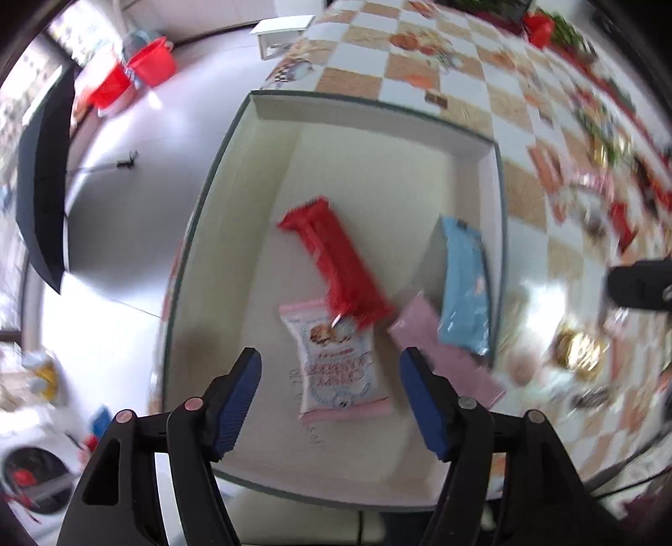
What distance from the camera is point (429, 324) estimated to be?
15.5 cm

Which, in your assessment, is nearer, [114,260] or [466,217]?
[466,217]

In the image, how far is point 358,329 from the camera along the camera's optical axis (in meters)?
0.149

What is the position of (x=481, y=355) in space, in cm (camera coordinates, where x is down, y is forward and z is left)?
(4.4, 13.8, -9.5)

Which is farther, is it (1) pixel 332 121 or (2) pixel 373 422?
(1) pixel 332 121

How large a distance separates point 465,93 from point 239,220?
0.276m

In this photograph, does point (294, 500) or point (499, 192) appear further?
point (499, 192)

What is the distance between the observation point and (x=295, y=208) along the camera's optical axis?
0.180m

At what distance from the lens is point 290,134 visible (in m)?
0.189

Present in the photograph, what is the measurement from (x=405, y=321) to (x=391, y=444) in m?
0.093

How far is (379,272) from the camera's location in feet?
0.569

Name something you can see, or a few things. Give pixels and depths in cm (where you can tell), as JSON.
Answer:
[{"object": "light blue pack", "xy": [464, 289], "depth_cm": 14.8}, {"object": "pink pack", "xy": [444, 357], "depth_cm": 14.5}, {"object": "pink-and-white cookie pack", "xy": [336, 365], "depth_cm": 14.8}, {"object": "shallow cream box", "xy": [378, 122], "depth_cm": 17.7}, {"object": "table", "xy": [420, 63]}, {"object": "black umbrella", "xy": [42, 189]}]

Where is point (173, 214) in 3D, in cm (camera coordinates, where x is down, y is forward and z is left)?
(-26.5, 80.4, 57.9)

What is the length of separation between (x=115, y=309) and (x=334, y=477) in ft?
3.508

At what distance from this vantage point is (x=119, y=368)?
746 millimetres

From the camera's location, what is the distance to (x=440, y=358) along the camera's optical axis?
146 mm

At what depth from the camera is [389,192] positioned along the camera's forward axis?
7.12 inches

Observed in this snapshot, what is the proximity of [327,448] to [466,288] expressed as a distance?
145 mm
